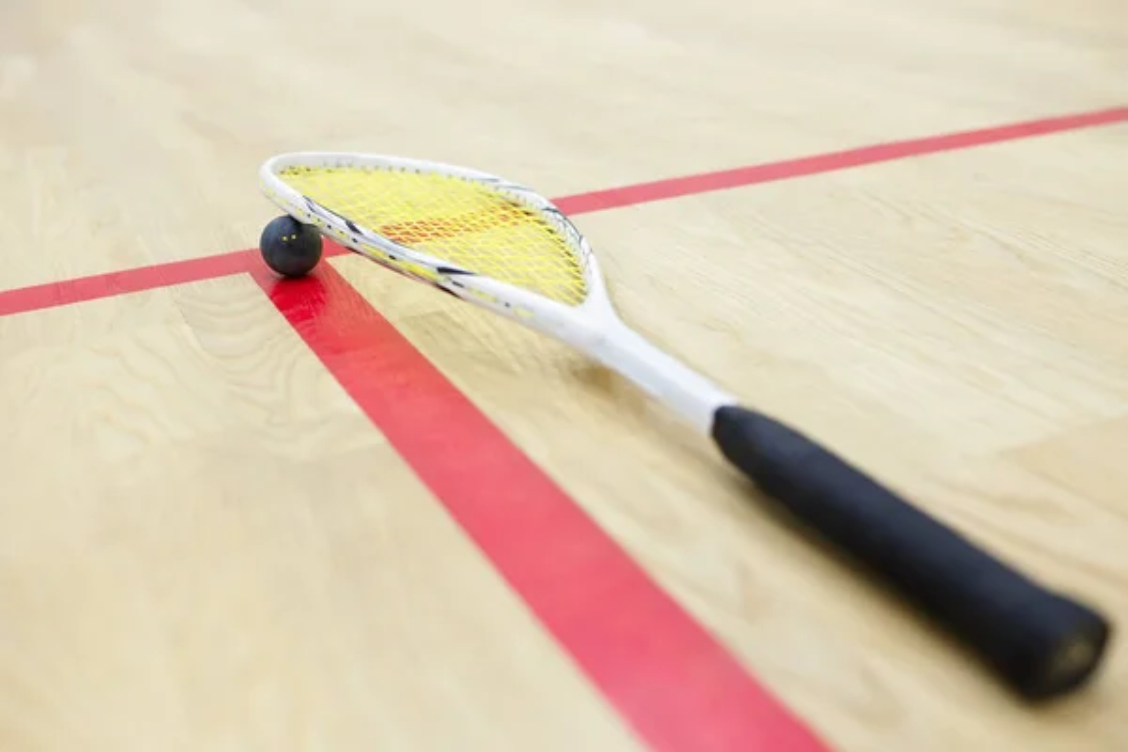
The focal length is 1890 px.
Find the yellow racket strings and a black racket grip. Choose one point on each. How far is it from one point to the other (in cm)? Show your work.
Yellow racket strings: pixel (450, 224), depth ~ 117.8 cm
Black racket grip: pixel (920, 557), depth ~ 78.1 cm
Gap across the image ~ 27.6 cm
Depth gap = 117.8 - 78.1 = 39.7 cm
Straight-line distance = sqrt(gap across the image**2 + depth gap**2) = sqrt(27.6**2 + 39.7**2) = 48.4 cm
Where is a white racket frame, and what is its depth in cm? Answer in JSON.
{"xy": [501, 296], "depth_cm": 99.2}
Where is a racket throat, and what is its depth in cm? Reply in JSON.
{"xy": [660, 375], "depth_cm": 92.8}
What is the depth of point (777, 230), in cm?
123.0
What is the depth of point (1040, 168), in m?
1.362
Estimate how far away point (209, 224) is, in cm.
126.4
